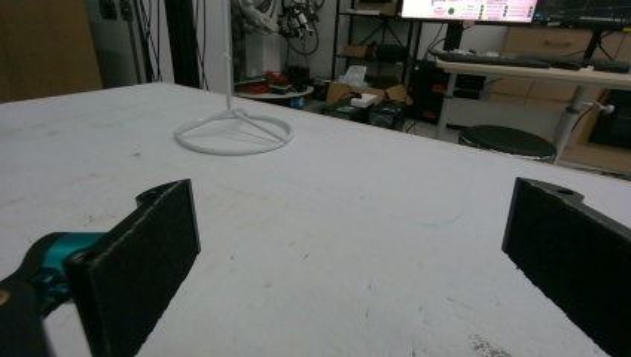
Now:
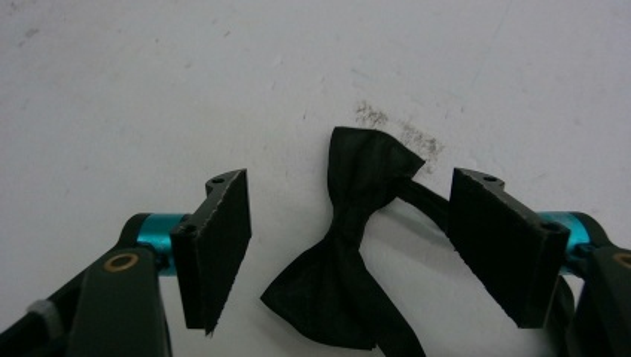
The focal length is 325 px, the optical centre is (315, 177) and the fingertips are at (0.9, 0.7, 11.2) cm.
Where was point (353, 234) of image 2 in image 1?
out of view
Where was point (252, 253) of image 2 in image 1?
out of view
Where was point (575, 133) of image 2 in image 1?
out of view
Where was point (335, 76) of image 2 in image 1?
[432, 305]
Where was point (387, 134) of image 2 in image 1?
out of view
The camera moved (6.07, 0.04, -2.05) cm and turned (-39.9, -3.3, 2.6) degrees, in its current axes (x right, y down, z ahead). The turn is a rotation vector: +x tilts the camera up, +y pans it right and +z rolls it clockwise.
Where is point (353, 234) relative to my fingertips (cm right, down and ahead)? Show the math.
Match in image 1: out of view, so can't triangulate
Depth ≈ 14.7 cm
Right of the camera = (x − centre x) × depth / focal length = (353 − 315) × 14.7 / 325 = 1.7 cm
Down from the camera = (y − centre y) × depth / focal length = (234 − 177) × 14.7 / 325 = 2.6 cm
From the fingertips = (right, down, depth) − fingertips = (1.7, 2.6, 14.7) − (0.9, 0.7, 11.2) = (0.8, 1.9, 3.5) cm
Between the fingers? no
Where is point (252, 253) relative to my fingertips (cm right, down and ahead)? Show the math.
Match in image 1: out of view, so can't triangulate
Depth ≈ 15.1 cm
Right of the camera = (x − centre x) × depth / focal length = (252 − 315) × 15.1 / 325 = -2.9 cm
Down from the camera = (y − centre y) × depth / focal length = (253 − 177) × 15.1 / 325 = 3.5 cm
From the fingertips = (right, down, depth) − fingertips = (-2.9, 3.5, 15.1) − (0.9, 0.7, 11.2) = (-3.8, 2.8, 3.9) cm
Between the fingers? no
